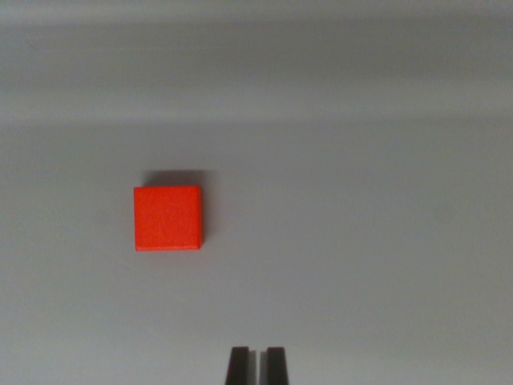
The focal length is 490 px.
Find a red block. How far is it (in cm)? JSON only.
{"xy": [168, 212], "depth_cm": 34.2}
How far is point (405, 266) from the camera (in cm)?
35.8
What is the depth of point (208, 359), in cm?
36.1
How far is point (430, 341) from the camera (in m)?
0.355
